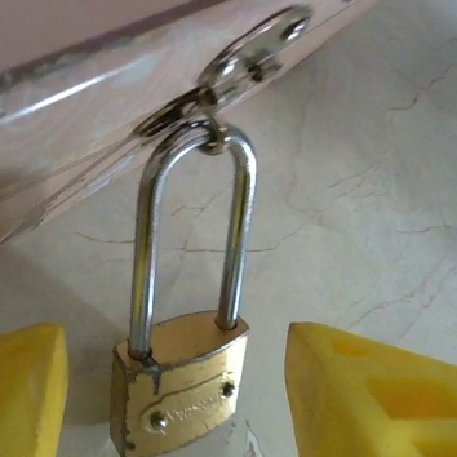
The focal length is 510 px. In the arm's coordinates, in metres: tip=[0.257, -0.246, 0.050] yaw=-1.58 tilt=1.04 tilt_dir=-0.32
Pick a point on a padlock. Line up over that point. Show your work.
Padlock: at (177, 399)
Where the gripper would land: (156, 358)
Error right in the picture ≈ 0.007 m
Error up in the picture ≈ -0.007 m
Picture right, in the arm's axes = (cos(yaw), sin(yaw)) = (cos(-1.58), sin(-1.58)) = (-0.009, -1.000)
Picture up, in the arm's axes = (-sin(yaw), cos(yaw)) = (1.000, -0.009)
Move = error right × picture right + error up × picture up = 0.007 × (-0.009, -1.000) + (-0.007) × (1.000, -0.009) = (-0.007, -0.007) m
Goal = tip + move = (0.257, -0.246) + (-0.007, -0.007) = (0.250, -0.253) m
Length of the move = √((-0.007)² + (-0.007)²) = 0.010 m
Lined up before moving (within 0.02 m)? 0.010 < 0.02, so yes
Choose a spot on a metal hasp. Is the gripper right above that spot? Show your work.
Metal hasp: at (249, 62)
Where the gripper would land: (156, 358)
Error right in the picture ≈ -0.005 m, after correcting for the viewing angle (in raw pixels, the point is right of the landing spot)
Error up in the picture ≈ 0.038 m
Picture right, in the arm's axes = (cos(yaw), sin(yaw)) = (cos(-1.58), sin(-1.58)) = (-0.009, -1.000)
Picture up, in the arm's axes = (-sin(yaw), cos(yaw)) = (1.000, -0.009)
Move = error right × picture right + error up × picture up = -0.005 × (-0.009, -1.000) + 0.038 × (1.000, -0.009) = (0.038, 0.005) m
Goal = tip + move = (0.257, -0.246) + (0.038, 0.005) = (0.295, -0.241) m
Length of the move = √(0.038² + 0.005²) = 0.038 m
Lined up (within 0.02 m)? 0.038 ≥ 0.02, so no
